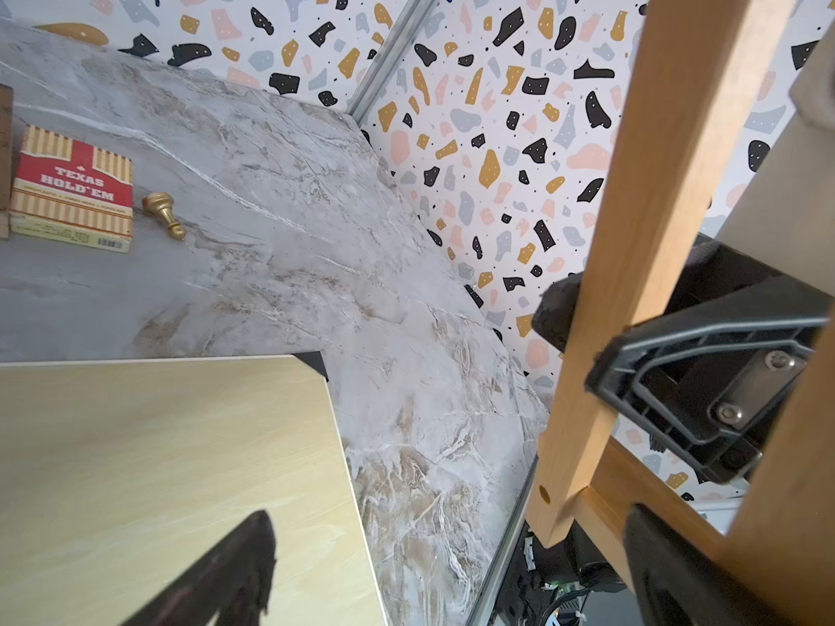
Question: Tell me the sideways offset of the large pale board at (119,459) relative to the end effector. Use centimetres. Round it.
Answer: Left 23 centimetres

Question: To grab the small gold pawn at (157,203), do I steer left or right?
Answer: Left

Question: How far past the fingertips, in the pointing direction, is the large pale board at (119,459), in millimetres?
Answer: About 114 millimetres

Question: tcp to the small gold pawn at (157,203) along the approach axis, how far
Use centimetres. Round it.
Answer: About 28 centimetres

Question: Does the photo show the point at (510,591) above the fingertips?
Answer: No

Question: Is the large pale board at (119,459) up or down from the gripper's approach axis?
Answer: Down

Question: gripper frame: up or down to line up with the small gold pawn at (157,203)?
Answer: Up

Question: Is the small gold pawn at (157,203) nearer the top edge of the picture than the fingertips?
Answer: Yes

